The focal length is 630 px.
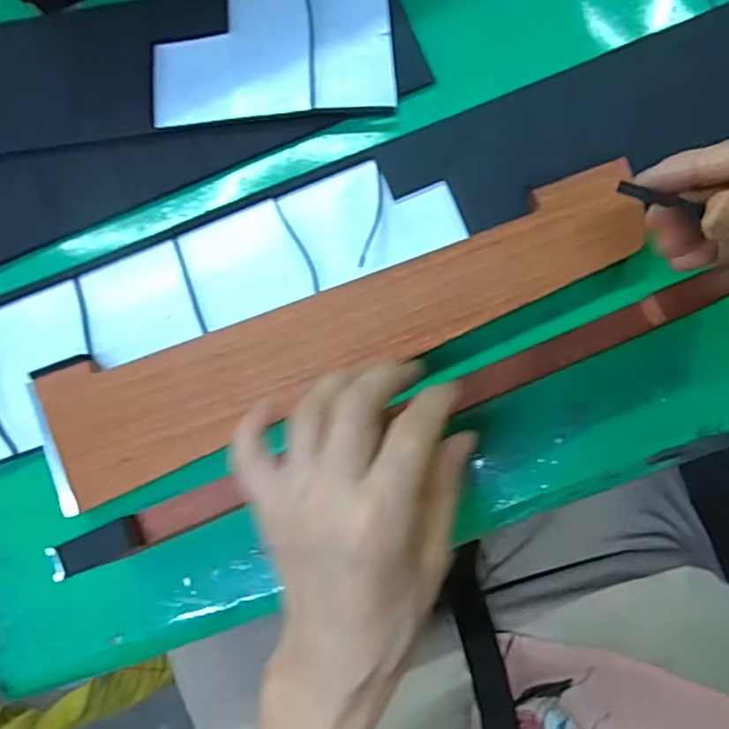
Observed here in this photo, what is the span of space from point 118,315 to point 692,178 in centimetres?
30.6

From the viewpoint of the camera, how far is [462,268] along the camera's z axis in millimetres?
342

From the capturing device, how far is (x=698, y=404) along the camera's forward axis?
34.1 centimetres

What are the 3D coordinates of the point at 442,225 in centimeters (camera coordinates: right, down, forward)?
(4.5, -8.0, 36.6)

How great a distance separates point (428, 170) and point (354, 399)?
18.7 cm

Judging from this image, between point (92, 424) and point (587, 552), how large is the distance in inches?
13.47

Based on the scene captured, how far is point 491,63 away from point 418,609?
31.0 centimetres

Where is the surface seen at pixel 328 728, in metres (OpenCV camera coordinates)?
(-0.013, 0.130, 0.227)

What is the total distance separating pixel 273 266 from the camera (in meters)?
0.370

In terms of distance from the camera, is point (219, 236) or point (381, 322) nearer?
point (381, 322)

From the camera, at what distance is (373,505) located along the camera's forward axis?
0.717ft

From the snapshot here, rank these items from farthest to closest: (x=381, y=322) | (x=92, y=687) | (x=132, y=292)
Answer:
(x=92, y=687) > (x=132, y=292) > (x=381, y=322)

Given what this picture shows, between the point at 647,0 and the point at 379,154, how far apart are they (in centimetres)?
18.3

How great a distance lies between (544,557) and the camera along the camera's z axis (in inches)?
18.36

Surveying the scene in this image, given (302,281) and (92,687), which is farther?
(92,687)

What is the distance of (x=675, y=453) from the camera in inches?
13.43

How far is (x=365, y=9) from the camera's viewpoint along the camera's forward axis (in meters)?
0.385

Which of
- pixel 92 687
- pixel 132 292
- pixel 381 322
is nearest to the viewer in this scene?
pixel 381 322

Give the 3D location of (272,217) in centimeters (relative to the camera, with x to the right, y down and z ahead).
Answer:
(-5.5, -8.7, 37.6)

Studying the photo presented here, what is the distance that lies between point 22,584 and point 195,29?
352 mm

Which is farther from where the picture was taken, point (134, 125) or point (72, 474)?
point (134, 125)

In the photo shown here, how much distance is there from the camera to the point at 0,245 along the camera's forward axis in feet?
1.316

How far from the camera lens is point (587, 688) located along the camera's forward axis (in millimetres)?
378
